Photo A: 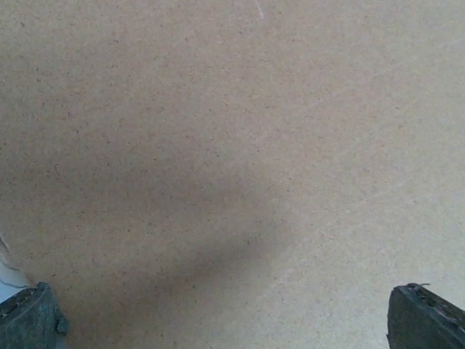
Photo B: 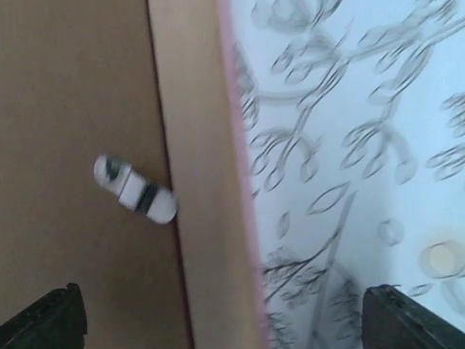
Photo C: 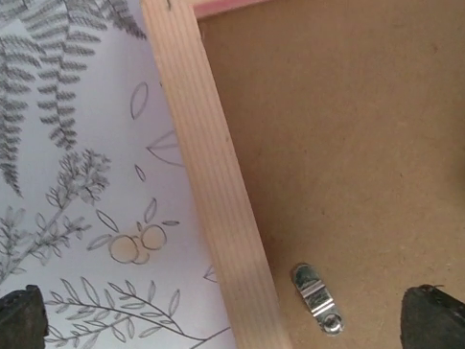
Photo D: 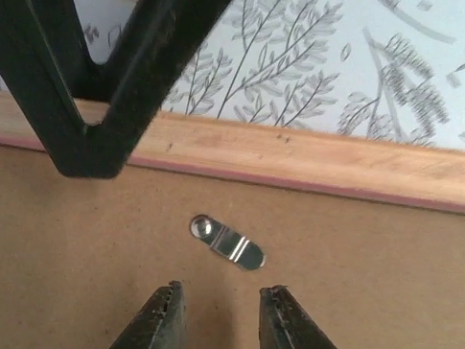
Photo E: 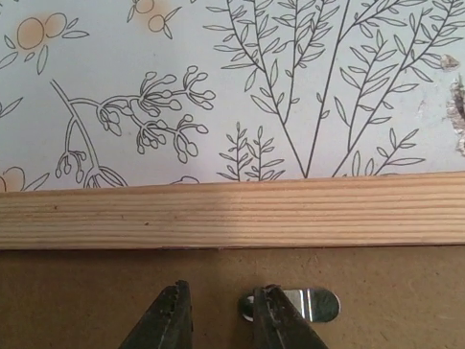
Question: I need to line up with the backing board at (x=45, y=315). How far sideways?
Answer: Left 1.9 in

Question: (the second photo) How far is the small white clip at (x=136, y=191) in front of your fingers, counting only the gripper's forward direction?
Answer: Approximately 0.7 in

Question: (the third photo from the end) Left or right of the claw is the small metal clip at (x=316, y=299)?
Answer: Right

